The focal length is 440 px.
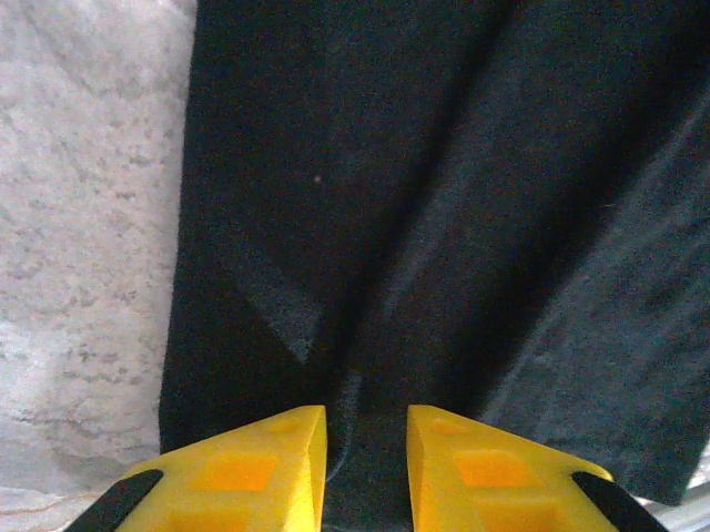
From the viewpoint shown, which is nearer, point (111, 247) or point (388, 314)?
point (111, 247)

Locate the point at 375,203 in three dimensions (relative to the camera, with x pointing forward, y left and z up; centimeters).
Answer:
(8.8, -0.3, 1.3)

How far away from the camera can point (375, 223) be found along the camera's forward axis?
0.090m

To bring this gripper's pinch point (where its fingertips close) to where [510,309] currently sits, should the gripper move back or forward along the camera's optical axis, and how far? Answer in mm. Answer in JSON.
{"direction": "forward", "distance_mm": 21}

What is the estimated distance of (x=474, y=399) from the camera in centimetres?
11.9

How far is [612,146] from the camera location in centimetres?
10.8

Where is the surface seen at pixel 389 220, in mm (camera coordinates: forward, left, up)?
(91, -6, 10)

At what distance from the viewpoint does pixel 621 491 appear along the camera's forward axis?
0.192 feet

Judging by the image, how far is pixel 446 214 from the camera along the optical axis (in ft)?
0.313

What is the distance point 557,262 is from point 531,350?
2.6 centimetres

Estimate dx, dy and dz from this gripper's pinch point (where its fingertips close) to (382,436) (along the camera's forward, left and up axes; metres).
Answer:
(0.020, -0.004, -0.009)

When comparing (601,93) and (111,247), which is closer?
(111,247)

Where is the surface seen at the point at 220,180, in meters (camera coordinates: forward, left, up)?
(0.074, 0.024, 0.015)

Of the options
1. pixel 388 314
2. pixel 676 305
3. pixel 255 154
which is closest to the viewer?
pixel 255 154

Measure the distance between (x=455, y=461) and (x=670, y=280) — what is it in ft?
0.359

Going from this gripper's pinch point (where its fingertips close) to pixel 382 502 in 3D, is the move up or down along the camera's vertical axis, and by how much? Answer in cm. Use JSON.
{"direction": "down", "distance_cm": 3.2}

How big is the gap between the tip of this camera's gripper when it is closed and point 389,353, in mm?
19

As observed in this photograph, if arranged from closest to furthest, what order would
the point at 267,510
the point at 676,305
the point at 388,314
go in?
the point at 267,510 < the point at 388,314 < the point at 676,305

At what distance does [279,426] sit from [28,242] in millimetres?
50

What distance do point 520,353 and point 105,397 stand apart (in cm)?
9.7

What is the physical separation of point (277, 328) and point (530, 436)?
3.70 inches

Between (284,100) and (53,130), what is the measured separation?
0.034m

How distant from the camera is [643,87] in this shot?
0.346 feet

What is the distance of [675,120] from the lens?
0.110 metres

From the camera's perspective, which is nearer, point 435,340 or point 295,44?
point 295,44

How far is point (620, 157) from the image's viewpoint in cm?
11.0

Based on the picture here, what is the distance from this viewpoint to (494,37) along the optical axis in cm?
8.5
